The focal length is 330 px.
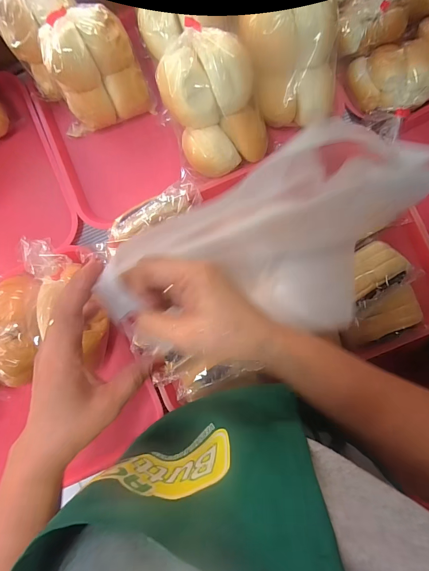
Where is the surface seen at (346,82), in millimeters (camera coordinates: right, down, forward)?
(188, -290, 468)

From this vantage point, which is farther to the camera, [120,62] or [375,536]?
[120,62]

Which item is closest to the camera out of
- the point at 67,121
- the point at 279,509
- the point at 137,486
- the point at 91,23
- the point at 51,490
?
the point at 279,509

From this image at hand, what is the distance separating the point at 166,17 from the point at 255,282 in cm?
31.5

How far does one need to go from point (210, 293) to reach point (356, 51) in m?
0.431

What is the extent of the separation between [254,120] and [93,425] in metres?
0.382

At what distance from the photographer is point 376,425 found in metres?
0.237

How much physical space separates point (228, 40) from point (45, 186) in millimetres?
406

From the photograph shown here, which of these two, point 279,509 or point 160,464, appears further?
point 160,464

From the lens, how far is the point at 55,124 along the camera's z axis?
0.493 m

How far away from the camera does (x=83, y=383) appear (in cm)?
24.6

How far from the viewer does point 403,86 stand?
16.71 inches

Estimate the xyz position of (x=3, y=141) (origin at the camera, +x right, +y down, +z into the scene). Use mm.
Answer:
(-324, -221, 504)

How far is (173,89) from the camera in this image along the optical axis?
0.363 m

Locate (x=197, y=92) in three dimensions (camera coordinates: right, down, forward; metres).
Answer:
(-0.019, -0.214, 0.364)

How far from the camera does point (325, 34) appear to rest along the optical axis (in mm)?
357

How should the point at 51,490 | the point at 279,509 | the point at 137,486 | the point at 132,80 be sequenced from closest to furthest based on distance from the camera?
the point at 279,509 → the point at 137,486 → the point at 51,490 → the point at 132,80

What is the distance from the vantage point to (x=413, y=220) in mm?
442

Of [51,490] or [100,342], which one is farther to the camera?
[100,342]

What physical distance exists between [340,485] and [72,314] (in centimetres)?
20.7

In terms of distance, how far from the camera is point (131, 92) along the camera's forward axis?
1.448 ft

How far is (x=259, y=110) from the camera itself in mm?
410

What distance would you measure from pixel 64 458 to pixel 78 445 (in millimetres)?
14
